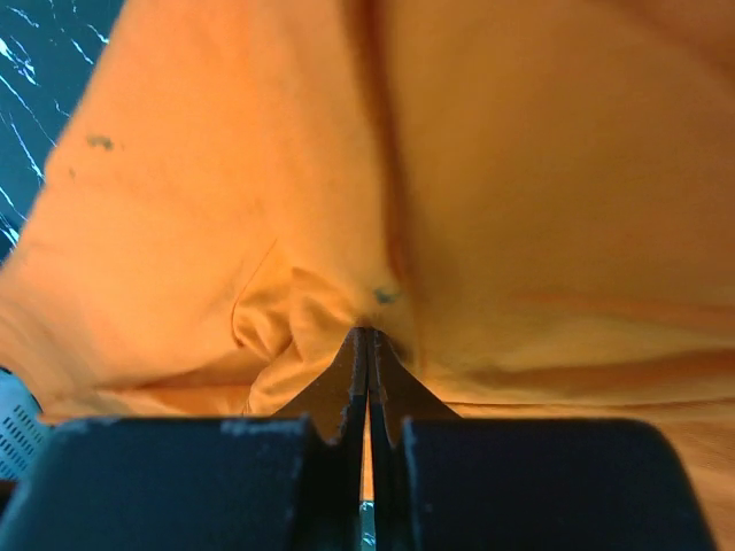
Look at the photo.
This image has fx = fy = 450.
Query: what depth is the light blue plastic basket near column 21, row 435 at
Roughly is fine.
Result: 474mm
